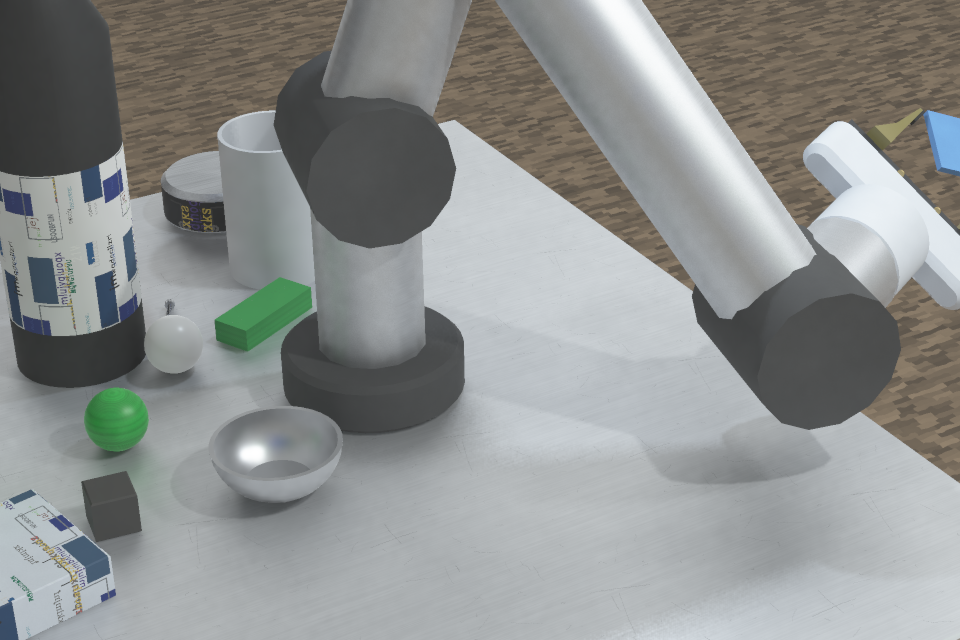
distance camera the block located at (263, 314)
A rough figure will do. Tell me briefly.
Answer: The camera is 1284mm from the block located at (263, 314).
distance camera the mug located at (263, 205)
A rough figure will do. Tell me briefly.
Answer: The camera is 1313mm from the mug located at (263, 205).
distance camera the bowl located at (276, 452)
A rough figure will do. Tell me briefly.
Answer: The camera is 1156mm from the bowl located at (276, 452).
distance camera the ball located at (116, 419)
A rough figure will do. Tell me briefly.
Answer: The camera is 1147mm from the ball located at (116, 419).
distance camera the spot at (437, 56)
A rough figure will do. Tell me briefly.
Answer: The camera is 1097mm from the spot at (437, 56).
